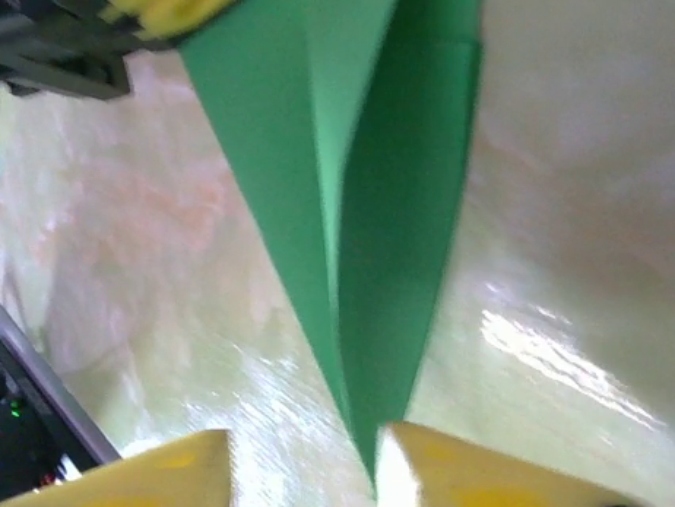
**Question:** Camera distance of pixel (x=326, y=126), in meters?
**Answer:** 0.134 m.

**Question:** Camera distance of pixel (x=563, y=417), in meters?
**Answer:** 0.114 m.

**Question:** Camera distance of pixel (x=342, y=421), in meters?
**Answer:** 0.157 m.

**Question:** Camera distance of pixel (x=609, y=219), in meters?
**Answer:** 0.101 m.

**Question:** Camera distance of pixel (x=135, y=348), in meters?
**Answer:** 0.250 m.

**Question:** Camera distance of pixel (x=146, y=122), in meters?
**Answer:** 0.203 m.

